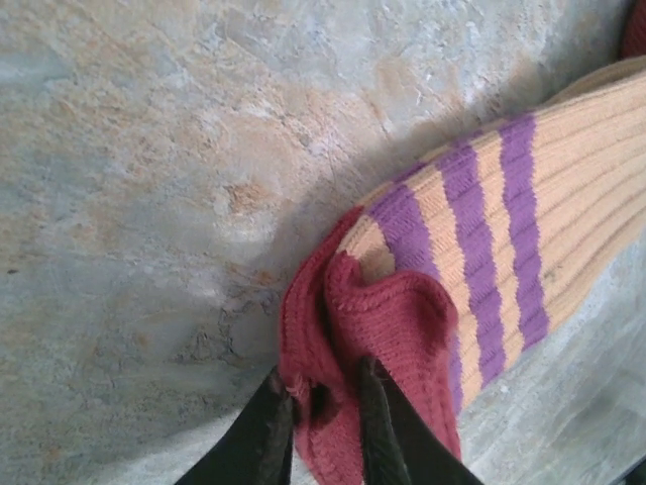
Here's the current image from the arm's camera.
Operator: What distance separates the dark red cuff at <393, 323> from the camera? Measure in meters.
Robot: 0.091 m.
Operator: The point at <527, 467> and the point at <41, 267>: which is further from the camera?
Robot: The point at <527, 467>.
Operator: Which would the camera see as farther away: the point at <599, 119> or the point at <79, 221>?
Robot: The point at <599, 119>.
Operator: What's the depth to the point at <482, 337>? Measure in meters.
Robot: 0.127 m.
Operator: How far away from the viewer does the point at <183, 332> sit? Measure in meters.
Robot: 0.082 m.
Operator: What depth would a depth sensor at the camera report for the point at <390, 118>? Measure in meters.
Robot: 0.094 m.
